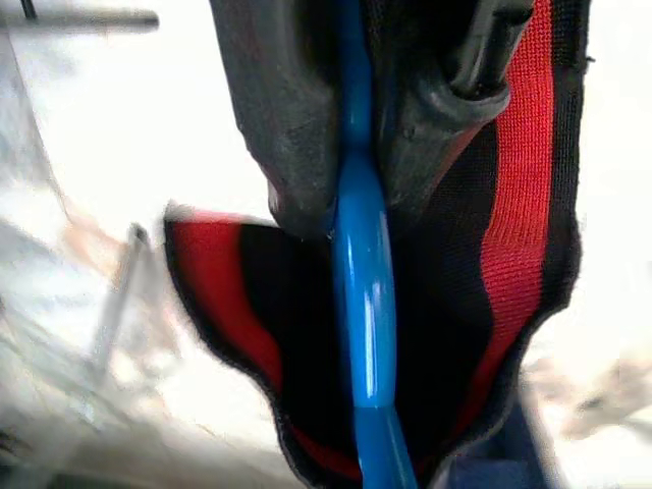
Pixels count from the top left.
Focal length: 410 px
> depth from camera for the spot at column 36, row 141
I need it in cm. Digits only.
87.9
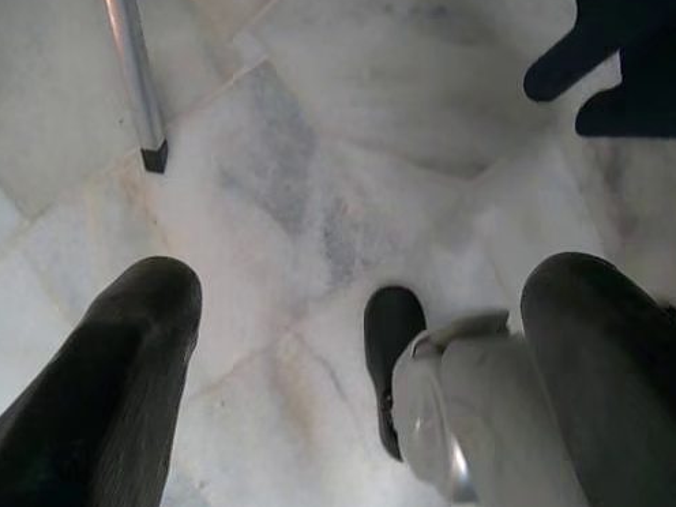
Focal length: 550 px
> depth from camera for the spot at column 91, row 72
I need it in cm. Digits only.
60.4
